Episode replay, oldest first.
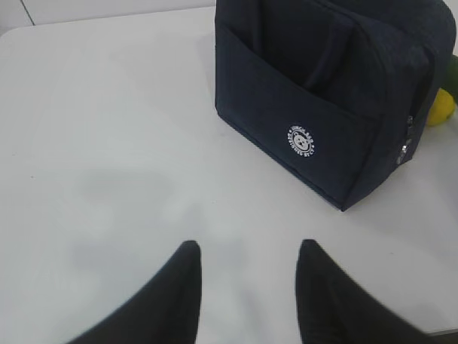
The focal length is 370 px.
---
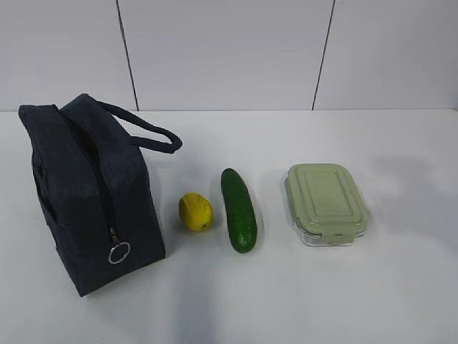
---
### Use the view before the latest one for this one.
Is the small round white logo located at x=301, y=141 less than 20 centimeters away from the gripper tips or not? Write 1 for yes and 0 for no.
0

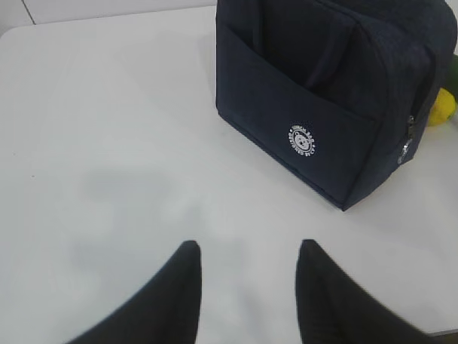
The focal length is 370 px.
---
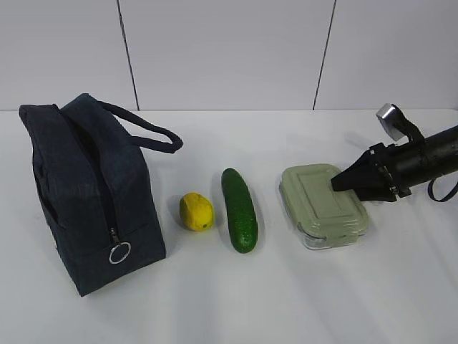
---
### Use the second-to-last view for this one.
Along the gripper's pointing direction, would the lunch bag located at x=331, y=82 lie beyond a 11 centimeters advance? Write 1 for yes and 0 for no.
1

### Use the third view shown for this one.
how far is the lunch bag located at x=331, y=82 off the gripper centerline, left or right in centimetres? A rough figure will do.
Seen from the wrist camera, the lunch bag located at x=331, y=82 is offset from the fingertips by 7 centimeters right.

